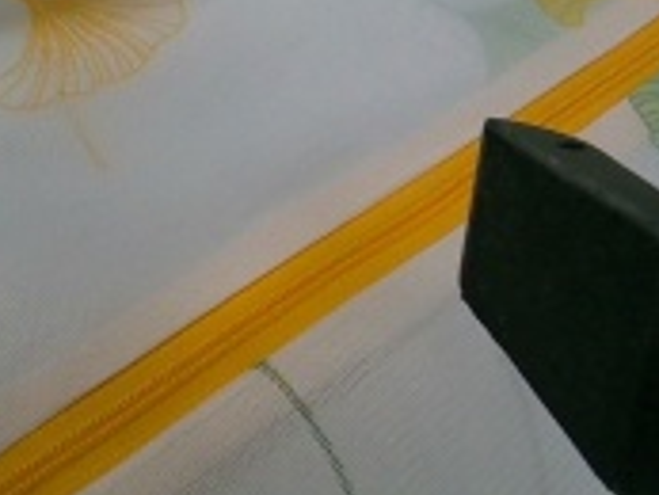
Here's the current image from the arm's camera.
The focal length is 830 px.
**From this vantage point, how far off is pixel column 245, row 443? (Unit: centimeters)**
about 13.5cm

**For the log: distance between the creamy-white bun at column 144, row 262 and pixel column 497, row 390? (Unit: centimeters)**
This photo doesn't show any creamy-white bun.

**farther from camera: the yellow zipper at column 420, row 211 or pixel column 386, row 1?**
pixel column 386, row 1

